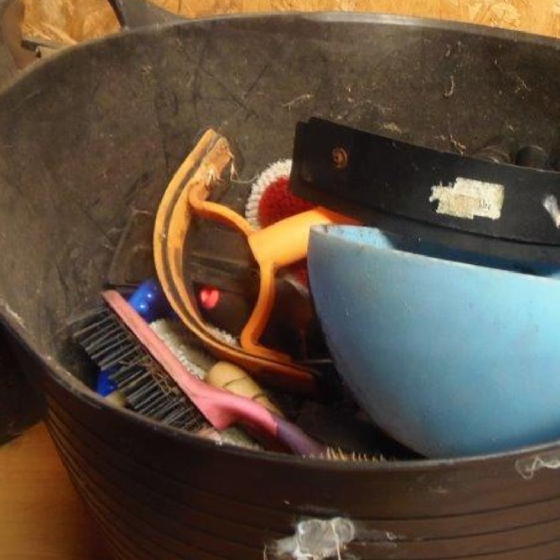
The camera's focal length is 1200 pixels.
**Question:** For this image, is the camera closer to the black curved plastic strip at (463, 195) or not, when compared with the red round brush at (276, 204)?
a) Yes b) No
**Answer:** a

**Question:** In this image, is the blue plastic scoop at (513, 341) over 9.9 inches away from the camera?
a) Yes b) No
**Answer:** a

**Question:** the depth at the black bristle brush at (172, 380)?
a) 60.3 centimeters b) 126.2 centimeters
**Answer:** a

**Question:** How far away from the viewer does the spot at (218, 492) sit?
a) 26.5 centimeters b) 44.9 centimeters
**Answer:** b

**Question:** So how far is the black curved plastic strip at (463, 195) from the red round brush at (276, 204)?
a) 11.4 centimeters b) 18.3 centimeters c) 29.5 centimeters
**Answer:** b

